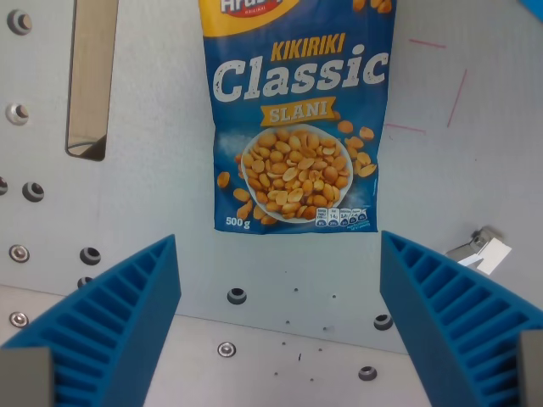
- How much distance lies between point x=362, y=320 and the grey metal plate located at x=161, y=170, point to point (centimeters)?
- about 27.2 cm
- Can you tell how far the grey metal plate located at x=161, y=170 is from the camera (centimeters)?
- about 49.6 cm
- how far away is point x=245, y=389 from the camera in this shot
Report lengths in centimeters.
- about 61.7 cm
- What is the direct line distance between point x=197, y=202 and point x=213, y=313 (centimeters)?
- about 13.7 cm
- How far away from the viewer does point x=494, y=111 sit (centimeters)?
- about 45.8 cm
- Depth estimate for point x=197, y=202, please. Report lengths in centimeters.
- about 51.1 cm
